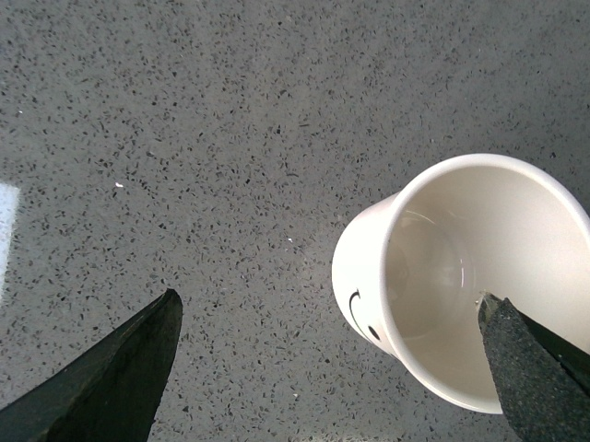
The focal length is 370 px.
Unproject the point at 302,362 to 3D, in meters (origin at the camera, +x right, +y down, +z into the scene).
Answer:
(0.005, 0.076, 0.205)

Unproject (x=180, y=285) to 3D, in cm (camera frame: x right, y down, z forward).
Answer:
(-6.2, 3.2, 19.9)

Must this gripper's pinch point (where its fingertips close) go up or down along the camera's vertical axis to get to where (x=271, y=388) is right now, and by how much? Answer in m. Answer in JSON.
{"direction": "down", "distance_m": 0.068}

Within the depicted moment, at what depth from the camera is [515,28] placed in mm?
250

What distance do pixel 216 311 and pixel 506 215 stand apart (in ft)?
0.50

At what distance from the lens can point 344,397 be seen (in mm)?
207

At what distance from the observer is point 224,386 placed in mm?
198

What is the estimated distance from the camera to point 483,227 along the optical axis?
183 millimetres

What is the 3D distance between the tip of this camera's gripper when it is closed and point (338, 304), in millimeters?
104

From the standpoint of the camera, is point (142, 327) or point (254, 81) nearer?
point (142, 327)

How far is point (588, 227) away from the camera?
0.14 metres

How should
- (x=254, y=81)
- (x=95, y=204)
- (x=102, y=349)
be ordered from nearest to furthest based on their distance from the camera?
(x=102, y=349) < (x=95, y=204) < (x=254, y=81)

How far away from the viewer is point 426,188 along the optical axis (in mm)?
139

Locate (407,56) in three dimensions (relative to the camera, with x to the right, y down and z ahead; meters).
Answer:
(0.073, -0.109, 0.235)

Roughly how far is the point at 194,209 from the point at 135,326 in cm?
12.8

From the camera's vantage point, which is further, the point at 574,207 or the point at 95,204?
the point at 95,204

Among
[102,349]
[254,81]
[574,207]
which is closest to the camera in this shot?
[102,349]

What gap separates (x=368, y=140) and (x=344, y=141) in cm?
1.5

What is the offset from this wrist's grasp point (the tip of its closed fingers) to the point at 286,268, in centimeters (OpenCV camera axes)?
(-1.3, 0.2, 10.7)

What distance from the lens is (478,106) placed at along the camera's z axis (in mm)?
238

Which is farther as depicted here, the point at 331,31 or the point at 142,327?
the point at 331,31

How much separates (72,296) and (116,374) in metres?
0.15

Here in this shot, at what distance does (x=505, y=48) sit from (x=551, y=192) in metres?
0.16

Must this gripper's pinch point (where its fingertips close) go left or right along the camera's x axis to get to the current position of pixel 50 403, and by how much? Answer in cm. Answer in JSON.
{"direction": "left", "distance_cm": 5.0}

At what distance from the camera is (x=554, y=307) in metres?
0.15

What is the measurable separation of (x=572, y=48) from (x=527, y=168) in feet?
0.64

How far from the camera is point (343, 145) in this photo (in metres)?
0.22
